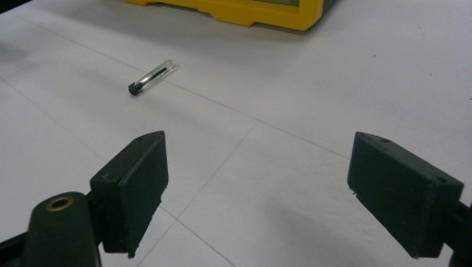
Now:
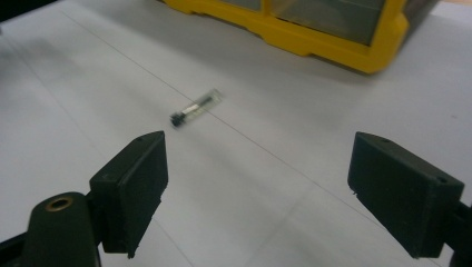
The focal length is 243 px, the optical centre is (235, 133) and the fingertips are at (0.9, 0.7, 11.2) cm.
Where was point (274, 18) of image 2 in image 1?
out of view
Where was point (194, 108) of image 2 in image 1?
[150, 78]
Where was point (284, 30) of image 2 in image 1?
[228, 4]
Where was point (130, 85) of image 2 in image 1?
[90, 68]
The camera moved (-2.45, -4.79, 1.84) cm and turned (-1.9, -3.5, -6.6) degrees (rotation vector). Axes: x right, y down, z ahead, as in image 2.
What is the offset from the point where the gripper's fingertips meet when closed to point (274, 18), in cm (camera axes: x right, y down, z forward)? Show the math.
Match in image 1: out of view, so can't triangulate
Depth ≈ 26.1 cm
Right of the camera = (x − centre x) × depth ÷ focal length = (274 − 235) × 26.1 ÷ 243 = 4.2 cm
Down from the camera = (y − centre y) × depth ÷ focal length = (18 − 133) × 26.1 ÷ 243 = -12.4 cm
Offset = (right, down, depth) − fingertips = (4.2, -12.4, 26.1) − (0.9, 0.7, 11.2) = (3.3, -13.1, 14.9) cm
Would the fingertips close on that exact spot? no
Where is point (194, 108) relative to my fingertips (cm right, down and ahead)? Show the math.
Match in image 1: (150, 78)
Lens distortion: small
Without the rotation = (150, 78) rotated by (1.9, 3.5, 6.6) degrees = (173, 62)
Disparity in y = 62 − 108 = -46 px
Pixels from centre = 62 − 133 = -71 px
Depth = (focal length × move down − pixels from centre × move ahead) ÷ disparity = (243 × (-4.79) − (-71) × 1.84) ÷ (-46) = (-1163.97 − (-130.64)) ÷ (-46) = -1033.33 ÷ (-46) = 22.5 cm
Right of the camera = (x − centre x) × depth ÷ focal length = (194 − 235) × 22.5 ÷ 243 = -3.8 cm
Down from the camera = (y − centre y) × depth ÷ focal length = (108 − 133) × 22.5 ÷ 243 = -2.3 cm
Offset = (right, down, depth) − fingertips = (-3.8, -2.3, 22.5) − (0.9, 0.7, 11.2) = (-4.7, -3.0, 11.3) cm
Would the fingertips close on that exact spot? no
